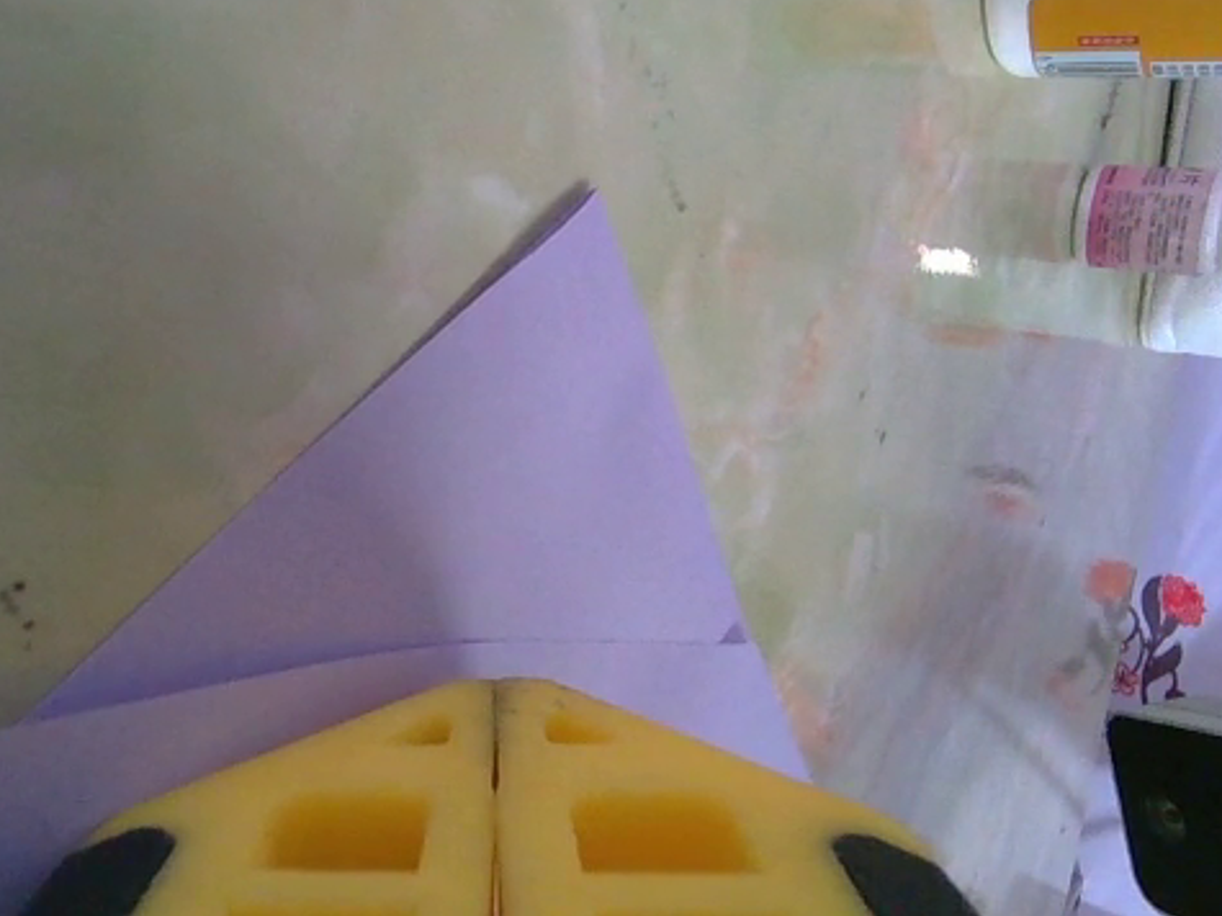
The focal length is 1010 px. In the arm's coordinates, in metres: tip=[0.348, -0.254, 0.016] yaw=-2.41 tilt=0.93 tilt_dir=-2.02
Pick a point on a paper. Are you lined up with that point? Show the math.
Paper: at (510, 492)
Going straight down, the gripper lands at: (476, 657)
Gap right in the image ≈ 0.006 m
Gap up in the image ≈ 0.015 m
Image right, in the arm's axes = (cos(yaw), sin(yaw)) = (cos(-2.41), sin(-2.41)) = (-0.744, -0.668)
Image up, in the arm's axes = (-sin(yaw), cos(yaw)) = (0.668, -0.744)
Move = gap right × image right + gap up × image up = 0.006 × (-0.744, -0.668) + 0.015 × (0.668, -0.744) = (0.006, -0.015) m
New position = tip + move = (0.348, -0.254) + (0.006, -0.015) = (0.354, -0.269) m
Length of the move = √(0.006² + (-0.015)²) = 0.016 m
Lined up (within 0.02 m)? 0.016 < 0.02, so yes
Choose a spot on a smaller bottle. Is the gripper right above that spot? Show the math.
Smaller bottle: at (1156, 219)
Going straight down, the gripper lands at: (476, 657)
Gap right in the image ≈ 0.253 m
Gap up in the image ≈ 0.030 m
Image right, in the arm's axes = (cos(yaw), sin(yaw)) = (cos(-2.41), sin(-2.41)) = (-0.744, -0.668)
Image up, in the arm's axes = (-sin(yaw), cos(yaw)) = (0.668, -0.744)
Move = gap right × image right + gap up × image up = 0.253 × (-0.744, -0.668) + 0.030 × (0.668, -0.744) = (-0.168, -0.191) m
New position = tip + move = (0.348, -0.254) + (-0.168, -0.191) = (0.180, -0.445) m
Length of the move = √((-0.168)² + (-0.191)²) = 0.254 m
Lined up (within 0.02 m)? 0.254 ≥ 0.02, so no
